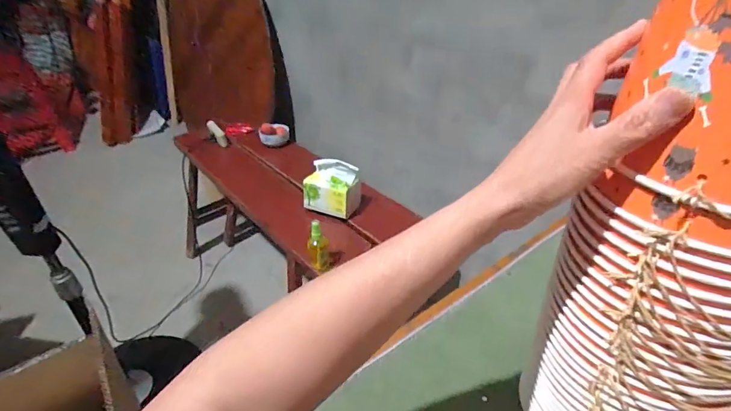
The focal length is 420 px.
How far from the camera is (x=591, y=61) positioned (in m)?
0.283

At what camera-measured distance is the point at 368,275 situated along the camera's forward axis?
0.268 m

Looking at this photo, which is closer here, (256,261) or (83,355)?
(83,355)

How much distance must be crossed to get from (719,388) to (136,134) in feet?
9.444

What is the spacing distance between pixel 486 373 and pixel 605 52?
1.254 feet

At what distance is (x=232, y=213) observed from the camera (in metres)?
1.706

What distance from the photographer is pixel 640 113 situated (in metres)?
0.243

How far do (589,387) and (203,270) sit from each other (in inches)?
59.64

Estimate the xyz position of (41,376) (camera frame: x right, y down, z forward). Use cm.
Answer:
(-48.1, 25.4, 62.5)

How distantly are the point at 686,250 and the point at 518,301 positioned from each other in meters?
0.344

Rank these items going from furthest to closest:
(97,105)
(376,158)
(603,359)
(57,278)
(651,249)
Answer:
(97,105) → (376,158) → (57,278) → (603,359) → (651,249)

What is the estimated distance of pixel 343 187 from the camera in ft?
3.496

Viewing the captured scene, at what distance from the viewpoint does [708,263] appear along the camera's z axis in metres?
0.253

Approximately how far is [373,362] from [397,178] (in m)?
0.744

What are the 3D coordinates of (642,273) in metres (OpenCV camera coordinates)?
(0.181, 0.044, 0.275)

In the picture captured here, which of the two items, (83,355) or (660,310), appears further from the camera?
(83,355)

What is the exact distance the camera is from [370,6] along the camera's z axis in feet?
3.868

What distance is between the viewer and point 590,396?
344mm

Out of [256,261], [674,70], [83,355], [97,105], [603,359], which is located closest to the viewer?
[674,70]

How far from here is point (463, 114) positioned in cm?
105.7

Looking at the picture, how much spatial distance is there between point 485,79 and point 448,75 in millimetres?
112

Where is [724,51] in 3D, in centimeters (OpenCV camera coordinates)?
(18.6, -8.0, 21.8)

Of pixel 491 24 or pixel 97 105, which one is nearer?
pixel 491 24
